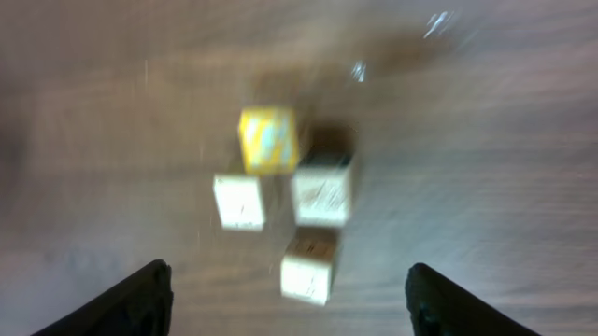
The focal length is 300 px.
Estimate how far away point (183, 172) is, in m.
0.228
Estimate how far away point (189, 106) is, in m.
0.206
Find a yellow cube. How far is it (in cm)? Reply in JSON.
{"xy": [268, 122], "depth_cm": 15.9}
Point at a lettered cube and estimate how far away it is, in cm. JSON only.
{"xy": [308, 260], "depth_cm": 19.3}
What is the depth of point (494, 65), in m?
0.146
